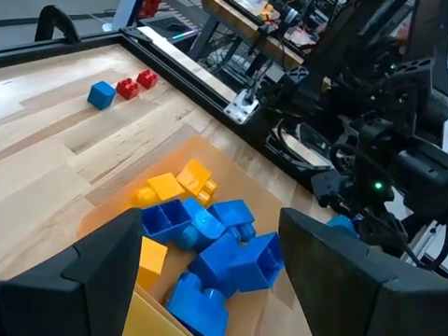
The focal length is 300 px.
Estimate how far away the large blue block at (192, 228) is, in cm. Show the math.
Physical size ≈ 5.9 cm
Edges: (177, 244), (208, 212)
Size in pixels = √((208 - 177)² + (244 - 212)²) = 45 px
Depth = focal length · physical size / size in pixels = 300 · 5.9 / 45 = 39.3 cm
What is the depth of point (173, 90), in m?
0.658
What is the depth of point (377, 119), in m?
0.420
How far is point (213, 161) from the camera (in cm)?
52.3
